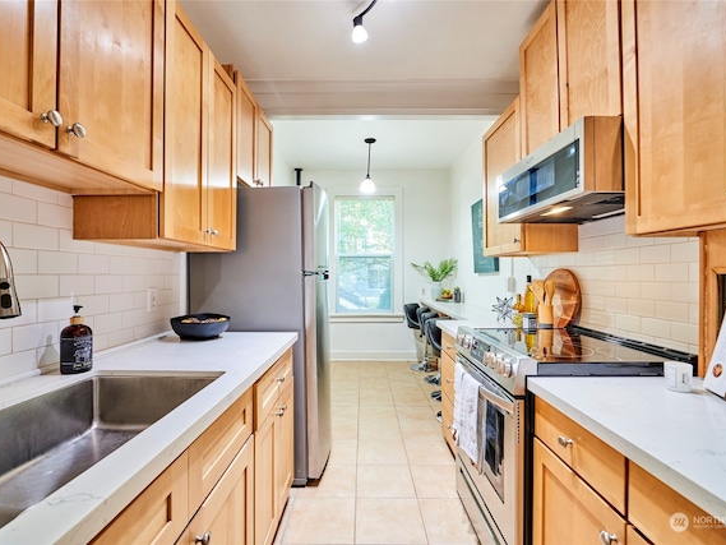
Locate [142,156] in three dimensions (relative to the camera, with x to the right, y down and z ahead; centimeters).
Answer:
(-73, -38, 120)

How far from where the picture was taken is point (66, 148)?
2.88 ft

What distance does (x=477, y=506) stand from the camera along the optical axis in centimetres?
175

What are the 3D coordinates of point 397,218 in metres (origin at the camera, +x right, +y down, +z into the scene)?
(0.48, -0.74, 5.16)

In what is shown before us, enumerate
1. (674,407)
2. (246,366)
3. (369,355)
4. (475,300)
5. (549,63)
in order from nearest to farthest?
1. (674,407)
2. (246,366)
3. (549,63)
4. (475,300)
5. (369,355)

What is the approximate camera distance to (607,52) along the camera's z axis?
4.51 ft

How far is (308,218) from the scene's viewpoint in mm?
2162

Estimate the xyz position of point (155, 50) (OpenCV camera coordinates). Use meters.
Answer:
(-0.72, -0.77, 1.27)

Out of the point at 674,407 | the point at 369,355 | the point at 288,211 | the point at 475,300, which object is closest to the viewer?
the point at 674,407

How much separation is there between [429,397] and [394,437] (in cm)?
98

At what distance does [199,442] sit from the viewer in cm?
93

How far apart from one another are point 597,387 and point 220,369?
4.18 feet

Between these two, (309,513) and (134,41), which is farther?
(309,513)

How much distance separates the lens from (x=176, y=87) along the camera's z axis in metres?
1.42

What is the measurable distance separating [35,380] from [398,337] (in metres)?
4.35

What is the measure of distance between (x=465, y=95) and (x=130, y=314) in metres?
2.44

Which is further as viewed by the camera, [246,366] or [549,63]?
[549,63]

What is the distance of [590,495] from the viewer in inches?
39.7

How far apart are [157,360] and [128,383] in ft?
0.52

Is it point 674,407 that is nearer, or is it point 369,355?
point 674,407

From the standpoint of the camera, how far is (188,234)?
4.90 ft

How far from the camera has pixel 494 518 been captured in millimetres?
1551

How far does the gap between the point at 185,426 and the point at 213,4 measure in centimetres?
190
